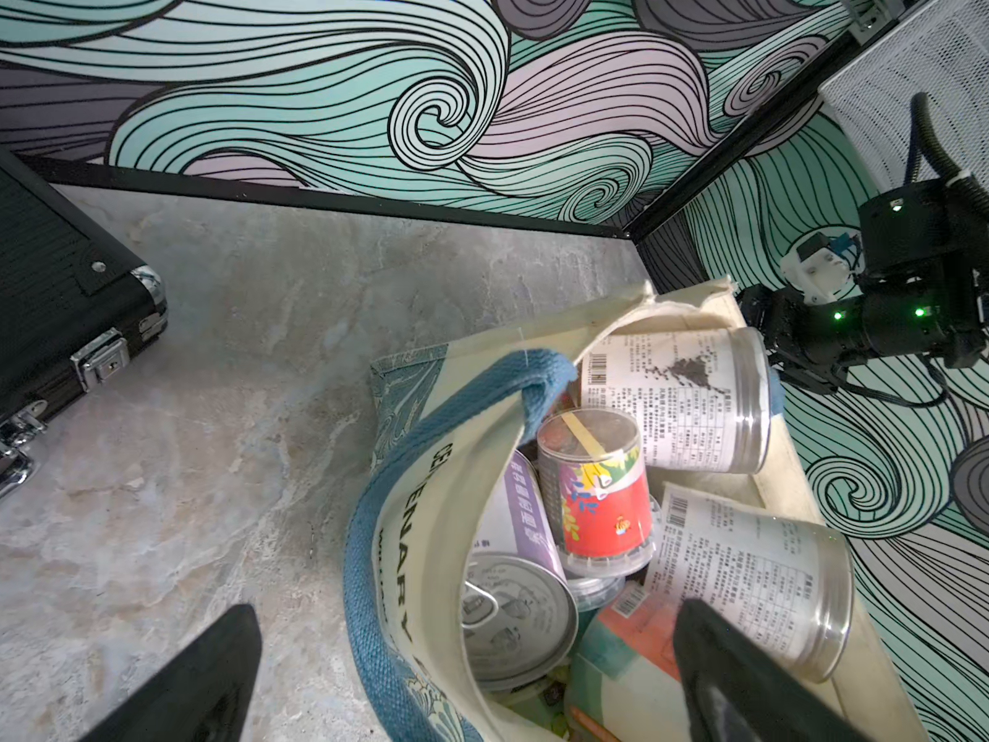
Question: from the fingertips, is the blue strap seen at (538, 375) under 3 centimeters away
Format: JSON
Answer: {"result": false}

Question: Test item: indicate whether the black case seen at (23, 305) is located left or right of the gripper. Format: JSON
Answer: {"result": "left"}

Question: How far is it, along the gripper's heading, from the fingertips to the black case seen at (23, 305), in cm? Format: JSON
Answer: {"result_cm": 14.0}

